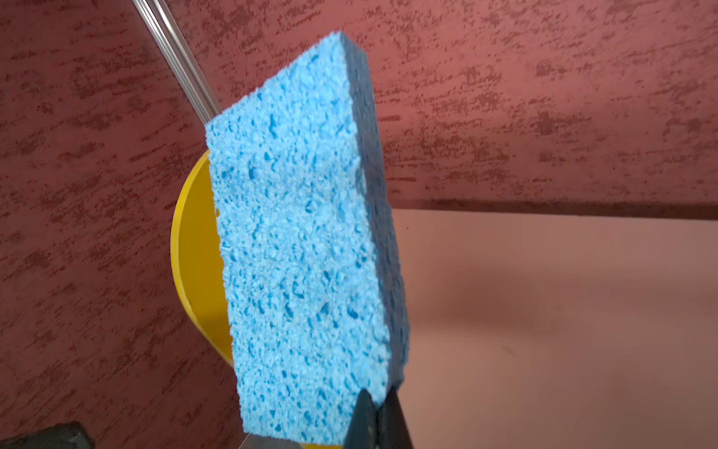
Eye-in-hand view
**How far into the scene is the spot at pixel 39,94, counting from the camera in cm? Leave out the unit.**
43.6

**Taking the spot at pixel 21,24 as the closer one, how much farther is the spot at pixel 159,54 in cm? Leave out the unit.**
12.4

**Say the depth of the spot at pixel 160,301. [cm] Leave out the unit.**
55.7

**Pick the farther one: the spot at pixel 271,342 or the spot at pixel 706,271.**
spot at pixel 706,271

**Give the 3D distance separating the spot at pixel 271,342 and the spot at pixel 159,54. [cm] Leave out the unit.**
61.9

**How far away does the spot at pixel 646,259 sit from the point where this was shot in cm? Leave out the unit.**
18.2

